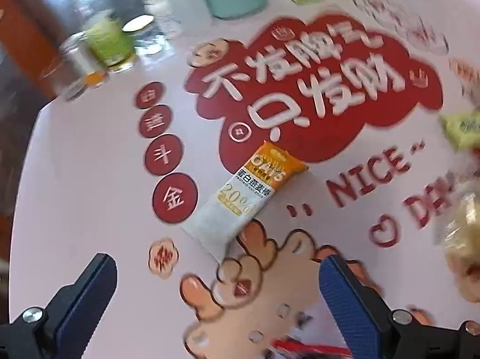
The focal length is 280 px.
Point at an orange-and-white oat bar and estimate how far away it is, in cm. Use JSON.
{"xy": [244, 197], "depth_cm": 25.6}
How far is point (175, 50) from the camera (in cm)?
46.9
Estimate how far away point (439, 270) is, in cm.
17.6
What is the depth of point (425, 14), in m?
0.327
